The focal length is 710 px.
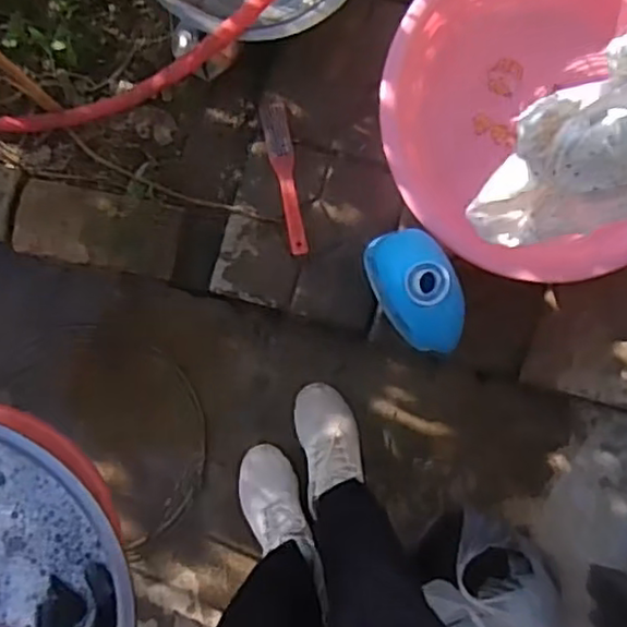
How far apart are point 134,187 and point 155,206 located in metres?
0.047

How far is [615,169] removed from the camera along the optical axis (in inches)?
28.57

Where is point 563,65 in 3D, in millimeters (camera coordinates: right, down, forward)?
(366, -363, 1027)

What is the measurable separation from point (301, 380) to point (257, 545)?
10.65 inches

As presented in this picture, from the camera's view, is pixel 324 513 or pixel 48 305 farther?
pixel 48 305

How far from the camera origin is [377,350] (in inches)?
44.30

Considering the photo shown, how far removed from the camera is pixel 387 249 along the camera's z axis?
2.990 ft

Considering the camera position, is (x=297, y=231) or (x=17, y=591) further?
(x=297, y=231)

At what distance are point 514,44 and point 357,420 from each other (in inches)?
23.94

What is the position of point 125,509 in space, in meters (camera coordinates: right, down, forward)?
(-0.291, 0.304, 1.120)

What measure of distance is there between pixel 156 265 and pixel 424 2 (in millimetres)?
519

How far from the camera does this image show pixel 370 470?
1135 millimetres

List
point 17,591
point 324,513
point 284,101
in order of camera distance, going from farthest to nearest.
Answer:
point 284,101 > point 324,513 > point 17,591

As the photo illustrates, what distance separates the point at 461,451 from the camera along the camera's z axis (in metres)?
1.151

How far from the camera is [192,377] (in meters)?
1.140

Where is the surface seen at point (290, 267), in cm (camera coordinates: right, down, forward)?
(-3.4, -6.9, 106.9)

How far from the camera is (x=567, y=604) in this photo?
3.758 ft

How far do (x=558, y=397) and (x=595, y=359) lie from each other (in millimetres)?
98

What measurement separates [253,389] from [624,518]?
617 mm

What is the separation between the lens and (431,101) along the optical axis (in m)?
0.976

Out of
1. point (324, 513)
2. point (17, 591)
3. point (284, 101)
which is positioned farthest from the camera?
point (284, 101)

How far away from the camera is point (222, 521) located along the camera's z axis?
44.75 inches
